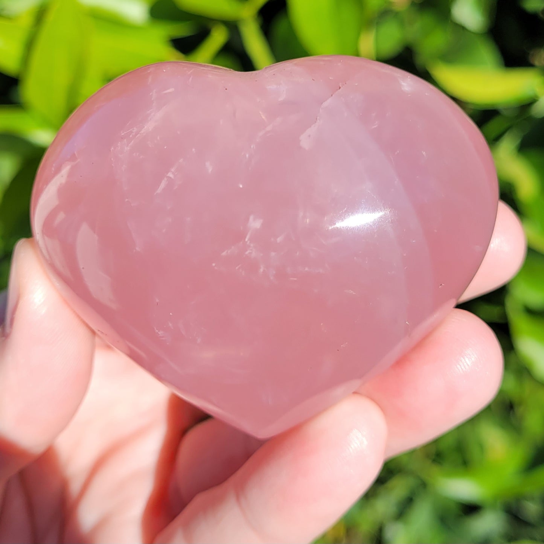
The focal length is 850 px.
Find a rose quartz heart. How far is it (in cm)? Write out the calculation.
Location: (266, 226)
Endpoints: (38, 239), (495, 213)
Span in the image = √((495 − 38)² + (239 − 213)²) = 458 px
Physical span ≈ 7.3 cm
Depth = focal length × physical span / span in the image = 850 × 7.3 / 458 = 13.5 cm
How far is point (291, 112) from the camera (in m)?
0.14
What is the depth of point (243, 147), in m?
0.13
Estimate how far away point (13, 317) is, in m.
0.15
